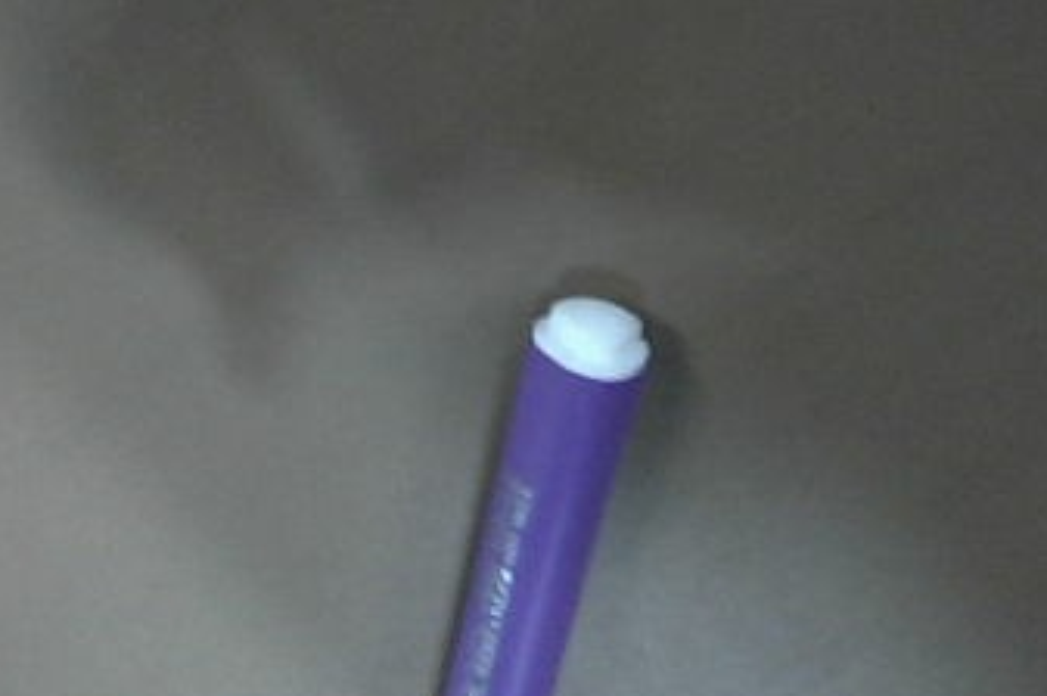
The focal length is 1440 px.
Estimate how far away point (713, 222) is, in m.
0.188
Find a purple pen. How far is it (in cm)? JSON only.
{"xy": [579, 393], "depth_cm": 18.9}
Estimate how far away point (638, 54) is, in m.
0.181
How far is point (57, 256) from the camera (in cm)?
20.1
